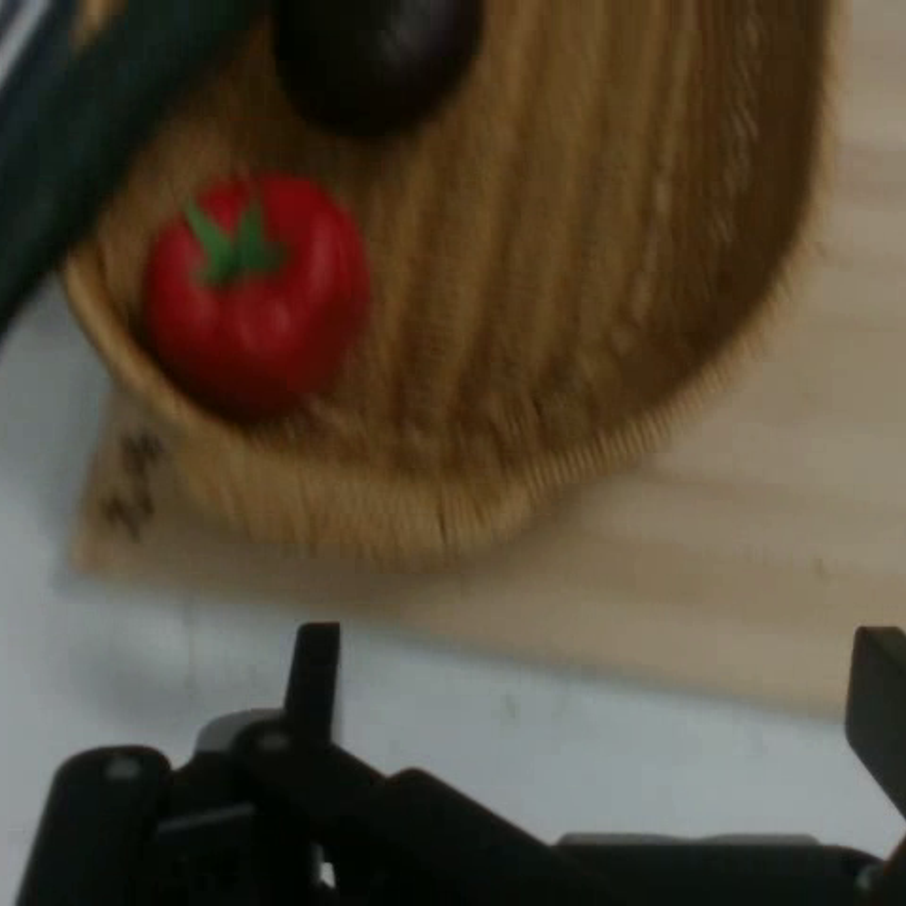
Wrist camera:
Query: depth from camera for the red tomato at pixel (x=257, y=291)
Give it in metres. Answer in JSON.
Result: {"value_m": 0.386}
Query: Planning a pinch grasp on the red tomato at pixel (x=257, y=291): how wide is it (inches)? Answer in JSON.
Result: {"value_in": 3.3}
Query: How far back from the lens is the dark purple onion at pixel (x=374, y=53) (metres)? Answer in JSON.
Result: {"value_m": 0.410}
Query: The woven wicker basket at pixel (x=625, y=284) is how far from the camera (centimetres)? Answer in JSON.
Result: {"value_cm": 42.8}
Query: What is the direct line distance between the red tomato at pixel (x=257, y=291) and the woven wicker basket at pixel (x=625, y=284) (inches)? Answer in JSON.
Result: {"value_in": 5.5}
